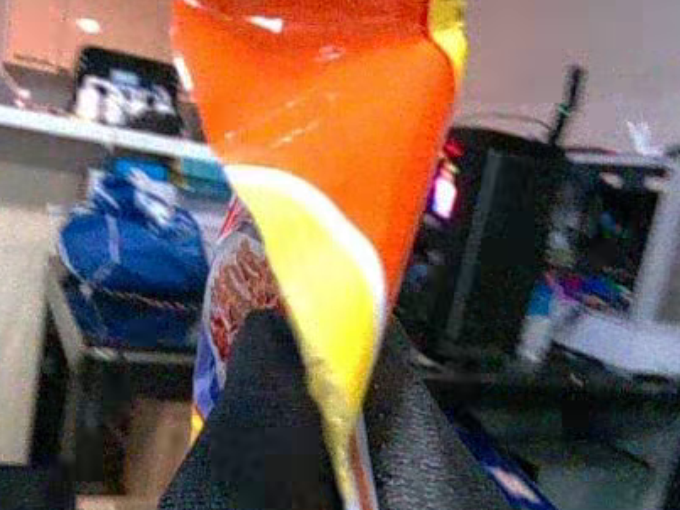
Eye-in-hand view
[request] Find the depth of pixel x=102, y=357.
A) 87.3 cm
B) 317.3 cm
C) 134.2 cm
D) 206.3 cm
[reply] A
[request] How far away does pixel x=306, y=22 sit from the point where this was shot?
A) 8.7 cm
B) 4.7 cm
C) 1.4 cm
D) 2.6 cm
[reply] A
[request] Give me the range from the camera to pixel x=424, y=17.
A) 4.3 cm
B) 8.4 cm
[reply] B
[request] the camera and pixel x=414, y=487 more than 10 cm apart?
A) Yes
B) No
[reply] B
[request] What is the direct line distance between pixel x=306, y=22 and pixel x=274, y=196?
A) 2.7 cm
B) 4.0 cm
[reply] A
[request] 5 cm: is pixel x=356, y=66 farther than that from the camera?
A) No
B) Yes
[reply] B
